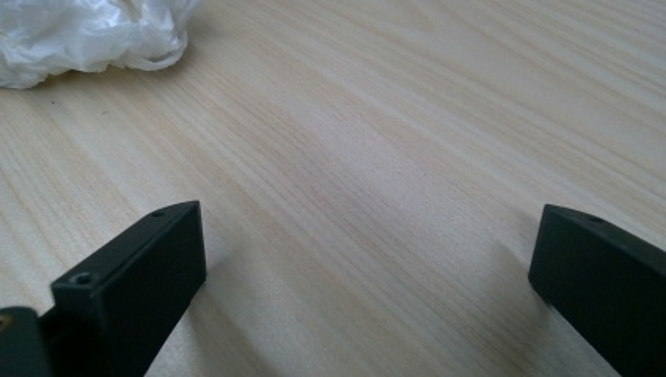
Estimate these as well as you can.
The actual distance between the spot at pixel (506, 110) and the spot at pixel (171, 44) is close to 12.3 centimeters.
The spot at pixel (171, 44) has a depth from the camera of 12.1 centimeters.
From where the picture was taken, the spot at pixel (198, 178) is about 11.1 centimeters away.
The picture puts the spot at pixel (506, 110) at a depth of 12.5 centimeters.
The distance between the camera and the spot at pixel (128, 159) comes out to 11.4 centimeters.
